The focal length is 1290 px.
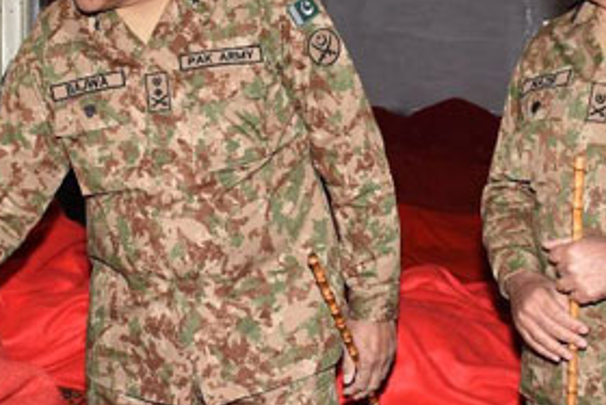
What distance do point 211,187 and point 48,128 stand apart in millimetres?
346

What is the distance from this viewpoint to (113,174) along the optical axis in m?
2.37

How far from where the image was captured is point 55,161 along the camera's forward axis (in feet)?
8.08

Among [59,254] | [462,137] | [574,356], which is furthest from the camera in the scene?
[462,137]

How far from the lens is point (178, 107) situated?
2.35 m

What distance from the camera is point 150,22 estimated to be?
240 centimetres

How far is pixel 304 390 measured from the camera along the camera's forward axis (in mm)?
2400

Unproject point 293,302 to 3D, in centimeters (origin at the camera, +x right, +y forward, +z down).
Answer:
(-2, 239, 18)

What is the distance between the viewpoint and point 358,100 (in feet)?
7.78

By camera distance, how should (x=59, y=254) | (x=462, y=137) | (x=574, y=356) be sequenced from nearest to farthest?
(x=574, y=356) → (x=59, y=254) → (x=462, y=137)

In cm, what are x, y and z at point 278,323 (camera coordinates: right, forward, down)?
(-5, 237, 22)

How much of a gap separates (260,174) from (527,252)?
1.68 ft

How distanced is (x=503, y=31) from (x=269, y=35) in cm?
750

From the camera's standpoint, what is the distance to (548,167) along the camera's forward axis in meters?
2.41

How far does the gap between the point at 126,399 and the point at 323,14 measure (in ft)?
2.65

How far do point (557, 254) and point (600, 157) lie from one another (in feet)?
0.80

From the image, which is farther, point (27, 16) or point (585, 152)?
point (27, 16)

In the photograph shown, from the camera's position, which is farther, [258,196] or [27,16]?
[27,16]

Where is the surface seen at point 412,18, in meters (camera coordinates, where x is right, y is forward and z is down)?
(0.82, 9.70, -1.38)

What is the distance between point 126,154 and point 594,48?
88 centimetres

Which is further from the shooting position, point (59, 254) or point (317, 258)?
point (59, 254)

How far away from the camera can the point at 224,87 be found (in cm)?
236

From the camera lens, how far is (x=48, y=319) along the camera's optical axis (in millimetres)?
3446
